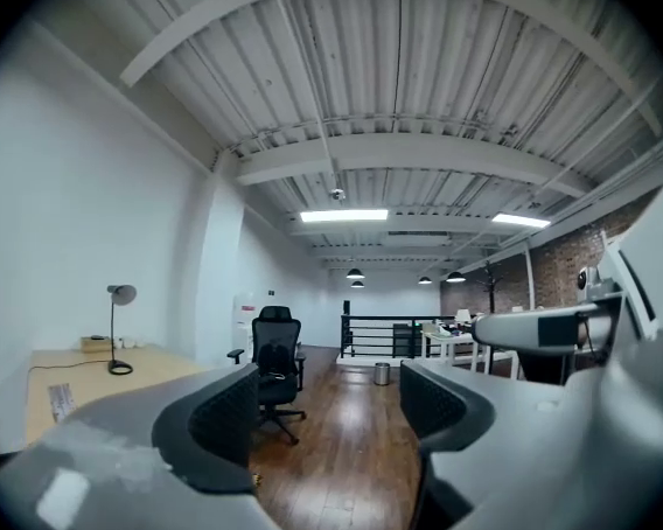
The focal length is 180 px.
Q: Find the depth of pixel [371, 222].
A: 127.8 in, roughly.
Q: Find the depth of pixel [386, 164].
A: 63.4 in, roughly.
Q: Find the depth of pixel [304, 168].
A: 68.7 in, roughly.
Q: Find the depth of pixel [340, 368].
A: 114.5 in, roughly.
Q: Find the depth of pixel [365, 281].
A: 180.6 in, roughly.
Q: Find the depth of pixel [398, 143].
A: 59.7 in, roughly.
